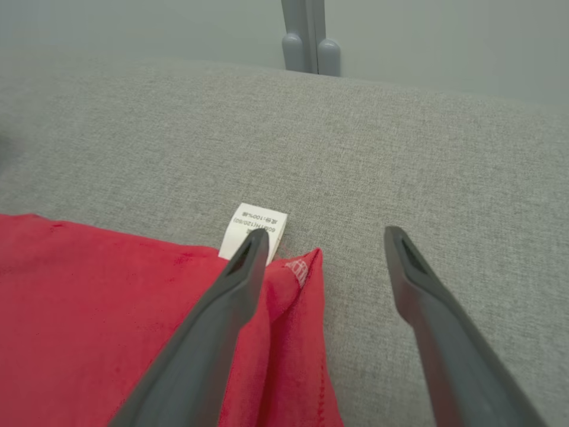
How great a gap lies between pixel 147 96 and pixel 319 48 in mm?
360

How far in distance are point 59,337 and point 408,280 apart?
0.160m

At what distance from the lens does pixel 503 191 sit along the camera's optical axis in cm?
16.2

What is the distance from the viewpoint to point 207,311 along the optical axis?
0.245 ft

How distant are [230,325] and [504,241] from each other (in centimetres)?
15.1

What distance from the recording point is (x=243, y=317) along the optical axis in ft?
0.272

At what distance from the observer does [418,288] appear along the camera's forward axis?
78 mm

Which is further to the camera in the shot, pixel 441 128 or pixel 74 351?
pixel 441 128

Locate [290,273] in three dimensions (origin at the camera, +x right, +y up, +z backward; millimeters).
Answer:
(3, -28, -136)

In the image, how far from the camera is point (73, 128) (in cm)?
24.6

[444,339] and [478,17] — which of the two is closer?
[444,339]

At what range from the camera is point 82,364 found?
0.137m

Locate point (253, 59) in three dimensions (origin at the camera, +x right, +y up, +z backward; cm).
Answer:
(-6.0, 31.2, -59.3)

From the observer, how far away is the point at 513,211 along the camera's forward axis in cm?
15.4

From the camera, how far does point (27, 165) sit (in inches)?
9.05

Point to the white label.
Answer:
(251, 225)

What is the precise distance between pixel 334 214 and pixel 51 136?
236 millimetres

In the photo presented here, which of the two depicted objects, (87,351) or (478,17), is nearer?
(87,351)
